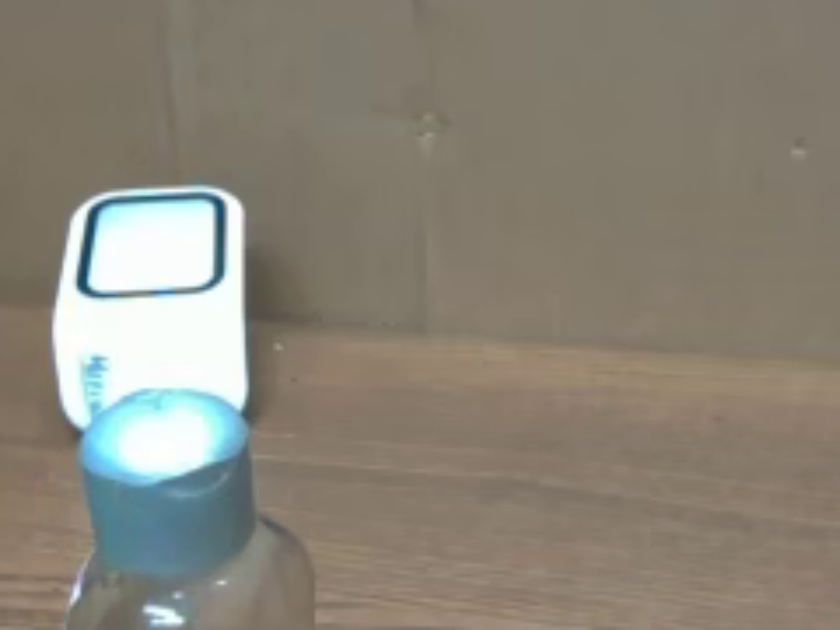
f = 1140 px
What's the actual width across the bottle cap seen at [166, 439] (centimetres)? No need to be exact. Around 3 cm.
Give me the depth of the bottle cap seen at [166, 439]. [centimetres] No need to be exact. Around 21 cm.
